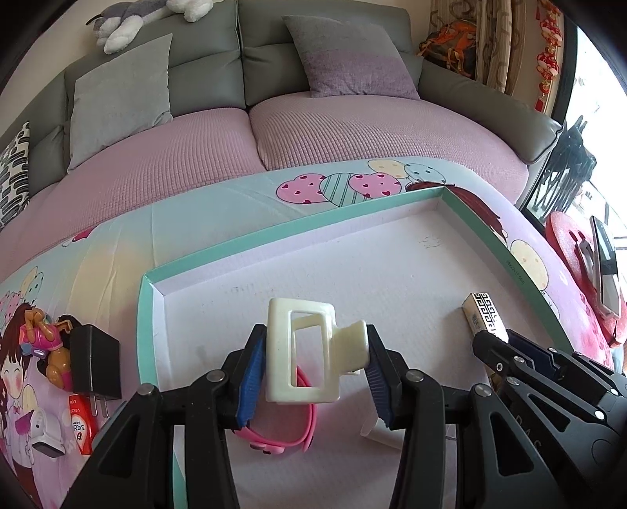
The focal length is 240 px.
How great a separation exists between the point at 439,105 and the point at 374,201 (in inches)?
34.22

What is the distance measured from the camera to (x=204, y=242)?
0.21 metres

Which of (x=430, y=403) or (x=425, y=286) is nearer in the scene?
(x=430, y=403)

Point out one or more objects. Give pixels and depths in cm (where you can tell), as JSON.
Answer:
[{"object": "black charger", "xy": [95, 361]}, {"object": "cream hair clip", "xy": [303, 352], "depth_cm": 14.7}, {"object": "pink band", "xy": [292, 430]}, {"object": "cartoon-printed cloth", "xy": [117, 255], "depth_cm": 19.9}, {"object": "box", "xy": [145, 320], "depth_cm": 13.4}, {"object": "red tube", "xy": [82, 417]}]

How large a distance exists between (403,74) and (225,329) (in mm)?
907

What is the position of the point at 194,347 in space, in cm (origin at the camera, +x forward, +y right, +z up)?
(14.8, -8.2, -5.5)

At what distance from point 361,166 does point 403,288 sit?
0.615 ft

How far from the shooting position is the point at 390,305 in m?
0.17

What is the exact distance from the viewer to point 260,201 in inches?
9.58

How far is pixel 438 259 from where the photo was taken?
0.631 ft

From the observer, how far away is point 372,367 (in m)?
0.09

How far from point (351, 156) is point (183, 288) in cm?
32.2

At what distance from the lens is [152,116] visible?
0.47 metres

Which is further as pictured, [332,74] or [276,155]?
[332,74]

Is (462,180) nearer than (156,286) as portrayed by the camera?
No

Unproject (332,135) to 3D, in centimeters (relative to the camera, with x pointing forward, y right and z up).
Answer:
(37.5, 3.5, 23.5)

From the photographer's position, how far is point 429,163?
307mm

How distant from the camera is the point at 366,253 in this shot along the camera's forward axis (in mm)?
196
